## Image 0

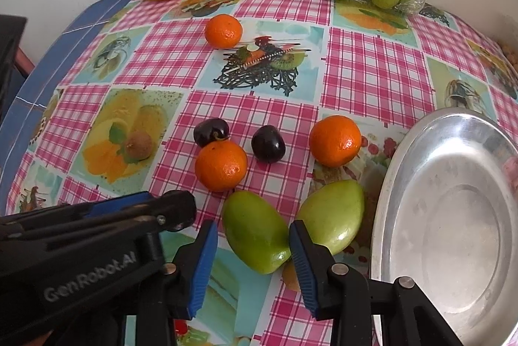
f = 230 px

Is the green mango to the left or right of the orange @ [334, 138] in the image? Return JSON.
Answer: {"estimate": "left"}
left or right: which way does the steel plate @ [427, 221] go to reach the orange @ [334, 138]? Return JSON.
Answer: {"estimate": "left"}
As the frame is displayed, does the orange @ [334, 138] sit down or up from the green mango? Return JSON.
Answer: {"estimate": "up"}
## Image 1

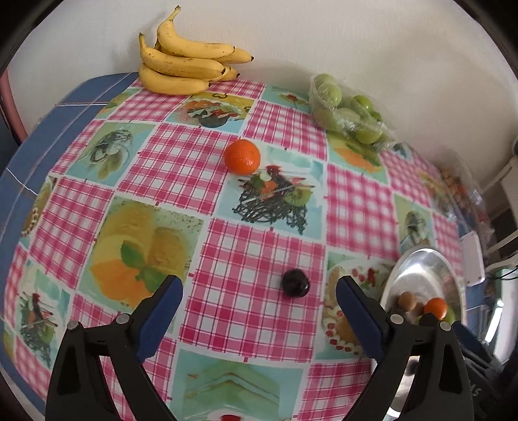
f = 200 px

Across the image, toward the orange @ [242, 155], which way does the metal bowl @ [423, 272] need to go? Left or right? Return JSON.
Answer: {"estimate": "left"}
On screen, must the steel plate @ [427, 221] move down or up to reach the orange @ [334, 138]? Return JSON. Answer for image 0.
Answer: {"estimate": "up"}
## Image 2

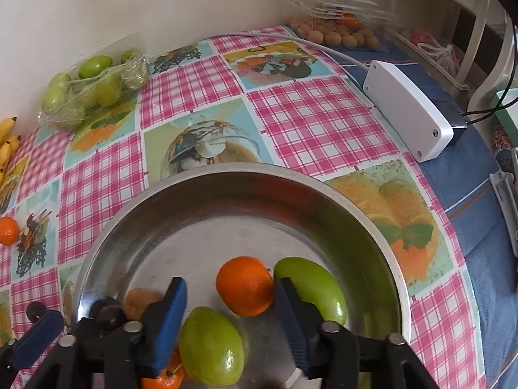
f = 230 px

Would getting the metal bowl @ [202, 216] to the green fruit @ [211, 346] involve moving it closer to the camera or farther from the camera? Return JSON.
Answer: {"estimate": "closer"}
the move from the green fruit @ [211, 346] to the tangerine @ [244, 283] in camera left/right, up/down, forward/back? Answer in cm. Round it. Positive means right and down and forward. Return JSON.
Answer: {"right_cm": 2, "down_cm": -4, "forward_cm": 1}
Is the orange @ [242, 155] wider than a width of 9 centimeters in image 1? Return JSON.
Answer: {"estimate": false}
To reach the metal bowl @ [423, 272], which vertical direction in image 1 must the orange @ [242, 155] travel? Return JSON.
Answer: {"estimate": "down"}
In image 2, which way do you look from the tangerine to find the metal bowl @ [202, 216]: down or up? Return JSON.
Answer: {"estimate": "up"}
